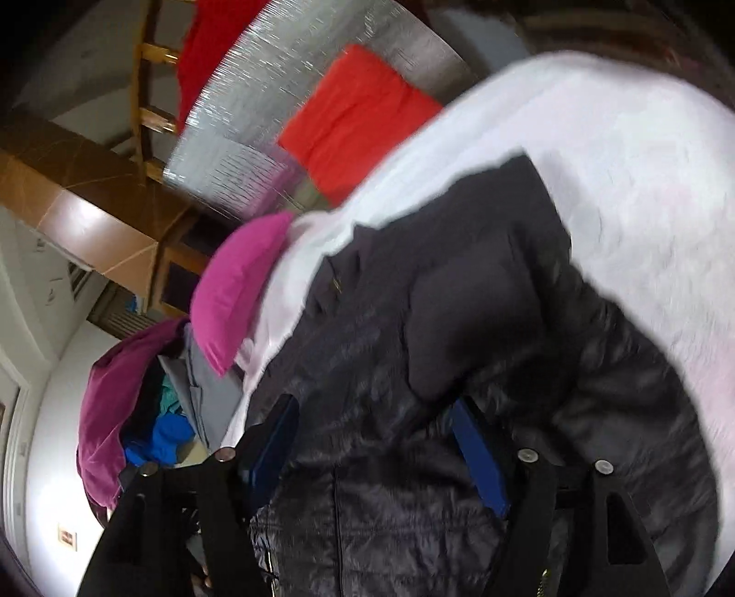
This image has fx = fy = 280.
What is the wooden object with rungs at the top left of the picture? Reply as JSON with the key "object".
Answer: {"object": "ladder"}
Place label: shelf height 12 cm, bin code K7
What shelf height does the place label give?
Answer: 12 cm
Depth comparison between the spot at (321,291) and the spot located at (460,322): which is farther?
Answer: the spot at (321,291)
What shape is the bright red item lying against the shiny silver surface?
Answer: Roughly square
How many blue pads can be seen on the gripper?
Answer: There are two blue pads on the gripper.
